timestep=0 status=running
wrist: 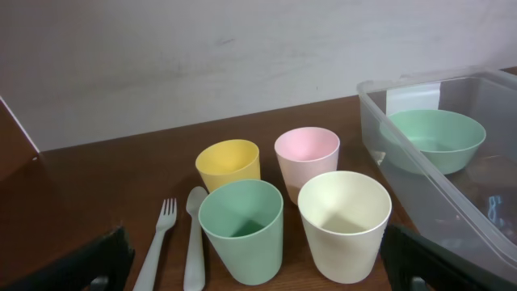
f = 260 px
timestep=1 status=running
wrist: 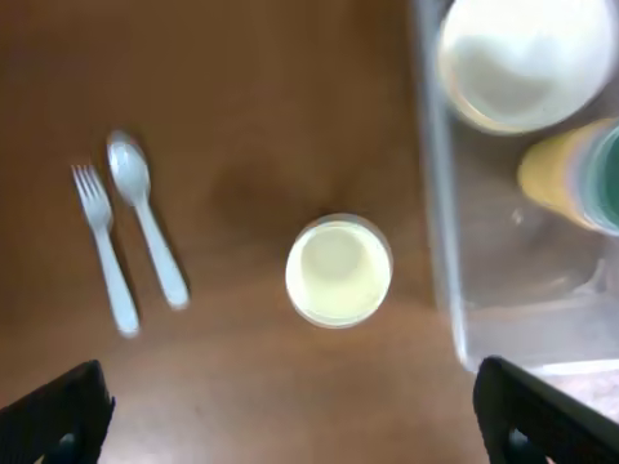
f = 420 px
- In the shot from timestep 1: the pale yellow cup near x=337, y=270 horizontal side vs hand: right
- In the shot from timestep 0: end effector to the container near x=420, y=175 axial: 14.6 centimeters
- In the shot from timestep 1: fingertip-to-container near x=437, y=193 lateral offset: right 12.6 centimeters
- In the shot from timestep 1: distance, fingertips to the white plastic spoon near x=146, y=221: 33.3 centimeters
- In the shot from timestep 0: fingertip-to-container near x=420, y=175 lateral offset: right 15.7 centimeters
